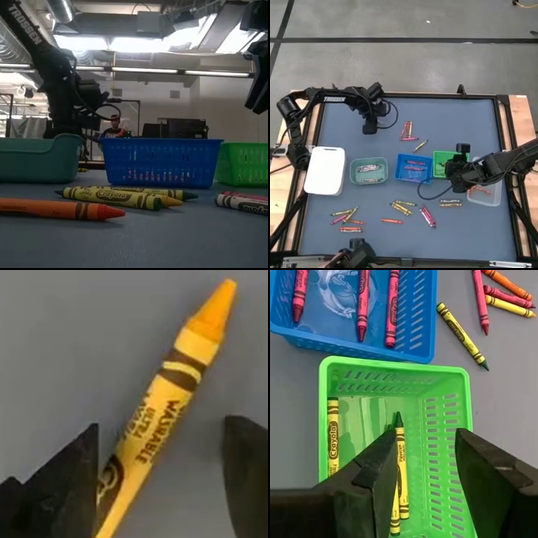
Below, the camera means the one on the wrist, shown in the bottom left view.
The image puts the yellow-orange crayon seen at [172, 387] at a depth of 100 millimetres.
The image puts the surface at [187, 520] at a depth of 113 millimetres.
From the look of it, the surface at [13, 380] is 108 millimetres from the camera.
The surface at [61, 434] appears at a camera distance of 110 millimetres.
